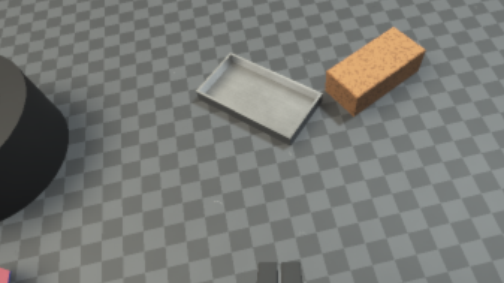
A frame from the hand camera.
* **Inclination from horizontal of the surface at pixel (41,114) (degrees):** 90°
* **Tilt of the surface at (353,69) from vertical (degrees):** 90°
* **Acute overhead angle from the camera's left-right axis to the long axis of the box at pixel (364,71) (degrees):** 35°
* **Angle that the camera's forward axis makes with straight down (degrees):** 32°
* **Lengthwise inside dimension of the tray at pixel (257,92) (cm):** 7.7 cm
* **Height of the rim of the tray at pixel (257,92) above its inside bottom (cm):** 0.8 cm
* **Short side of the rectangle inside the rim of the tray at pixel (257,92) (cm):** 4.0 cm
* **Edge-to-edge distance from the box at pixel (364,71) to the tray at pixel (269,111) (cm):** 0.8 cm
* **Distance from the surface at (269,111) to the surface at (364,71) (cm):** 7.0 cm
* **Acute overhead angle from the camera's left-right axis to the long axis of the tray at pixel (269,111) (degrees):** 35°
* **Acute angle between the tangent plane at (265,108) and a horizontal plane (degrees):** 0°
